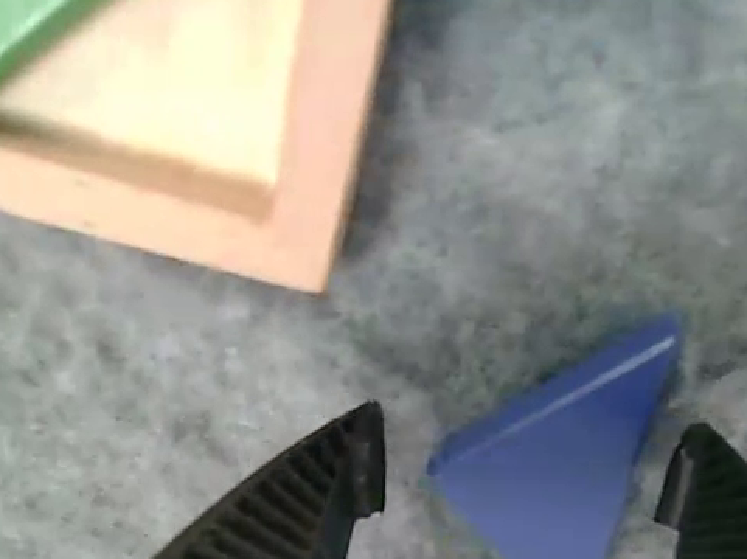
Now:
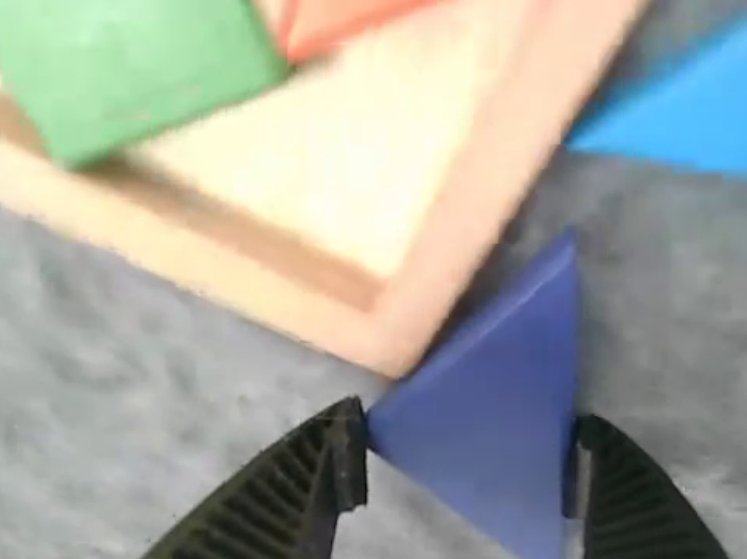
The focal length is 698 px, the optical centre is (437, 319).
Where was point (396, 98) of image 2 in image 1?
out of view
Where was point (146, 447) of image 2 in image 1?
[88, 436]
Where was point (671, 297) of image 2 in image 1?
[574, 159]
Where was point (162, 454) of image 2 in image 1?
[105, 440]
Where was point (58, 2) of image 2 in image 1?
out of view
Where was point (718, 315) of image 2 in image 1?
[627, 171]
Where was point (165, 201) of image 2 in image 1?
[35, 143]
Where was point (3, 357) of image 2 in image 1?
out of view
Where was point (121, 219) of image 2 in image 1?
out of view
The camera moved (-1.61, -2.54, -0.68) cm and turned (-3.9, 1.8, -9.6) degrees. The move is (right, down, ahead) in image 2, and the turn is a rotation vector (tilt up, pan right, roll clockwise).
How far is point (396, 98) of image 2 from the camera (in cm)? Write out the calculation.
Same point in image 1: out of view, so can't triangulate
Depth by eye ~ 9.9 cm
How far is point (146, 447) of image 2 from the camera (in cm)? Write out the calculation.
Same point in image 1: (88, 436)
Lens distortion: small
Without the rotation = (88, 436) rotated by (3.9, -1.8, 9.6) degrees = (52, 327)
Parallax in y = 327 - 447 = -120 px
Pixels from centre = 327 - 319 = 8 px
Depth = (focal length * move down - pixels from centre * move ahead) / parallax = (698 * (-2.54) - 8 * (-0.68)) / (-120) = (-1772.92 - (-5.44)) / (-120) = -1767.48 / (-120) = 14.7 cm
